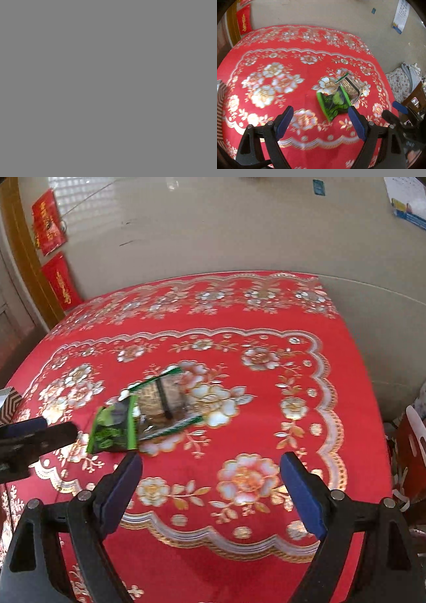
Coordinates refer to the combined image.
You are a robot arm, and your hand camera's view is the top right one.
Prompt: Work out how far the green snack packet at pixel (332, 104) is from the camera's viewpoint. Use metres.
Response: Around 0.140 m.

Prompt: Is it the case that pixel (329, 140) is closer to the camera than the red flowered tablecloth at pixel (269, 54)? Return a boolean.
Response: true

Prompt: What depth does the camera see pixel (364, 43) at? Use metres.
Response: Pixel (364, 43) sits about 0.402 m away.

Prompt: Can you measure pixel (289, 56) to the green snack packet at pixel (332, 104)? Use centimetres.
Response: Straight line: 18.5 cm.

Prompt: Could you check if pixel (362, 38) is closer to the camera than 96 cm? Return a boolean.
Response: true

